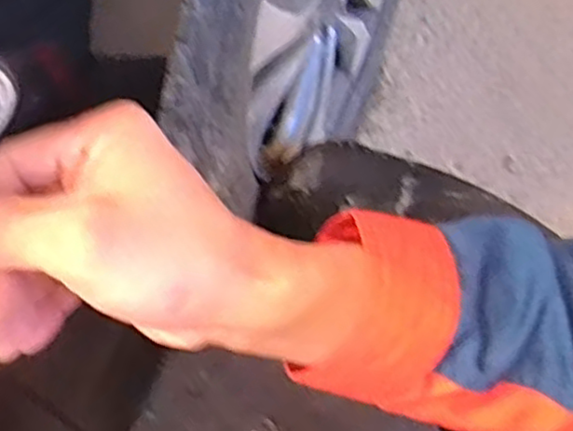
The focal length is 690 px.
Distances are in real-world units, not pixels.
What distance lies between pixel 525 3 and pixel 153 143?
3.191 feet

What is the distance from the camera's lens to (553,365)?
343 millimetres

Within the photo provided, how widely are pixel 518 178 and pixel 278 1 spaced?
54.1 cm

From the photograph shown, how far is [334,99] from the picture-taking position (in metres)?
0.87

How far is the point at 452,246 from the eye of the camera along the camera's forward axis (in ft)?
1.12

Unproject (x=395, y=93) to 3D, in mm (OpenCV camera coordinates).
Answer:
(165, -186, 1028)

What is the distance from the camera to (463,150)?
99.3 cm

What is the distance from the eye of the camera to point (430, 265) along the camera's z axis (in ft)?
1.06

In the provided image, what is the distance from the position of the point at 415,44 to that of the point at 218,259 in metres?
0.87

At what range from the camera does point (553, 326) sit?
1.118 feet

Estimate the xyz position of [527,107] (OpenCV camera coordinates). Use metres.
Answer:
(0.356, -0.160, 1.006)

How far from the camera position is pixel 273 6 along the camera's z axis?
556 mm

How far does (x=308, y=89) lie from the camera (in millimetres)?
755

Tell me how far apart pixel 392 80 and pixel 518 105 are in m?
0.19

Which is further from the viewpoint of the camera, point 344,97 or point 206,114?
point 344,97

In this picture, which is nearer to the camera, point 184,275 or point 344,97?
point 184,275

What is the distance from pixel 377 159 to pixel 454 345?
356mm

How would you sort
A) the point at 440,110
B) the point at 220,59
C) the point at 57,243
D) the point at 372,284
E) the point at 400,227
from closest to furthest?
1. the point at 57,243
2. the point at 372,284
3. the point at 400,227
4. the point at 220,59
5. the point at 440,110

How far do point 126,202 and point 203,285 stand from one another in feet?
0.14

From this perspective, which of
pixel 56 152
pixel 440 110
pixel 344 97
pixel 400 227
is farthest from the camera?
pixel 440 110

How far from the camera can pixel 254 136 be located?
618 mm

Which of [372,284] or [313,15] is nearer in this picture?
[372,284]

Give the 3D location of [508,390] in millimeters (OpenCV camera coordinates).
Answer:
(109, 85, 348)
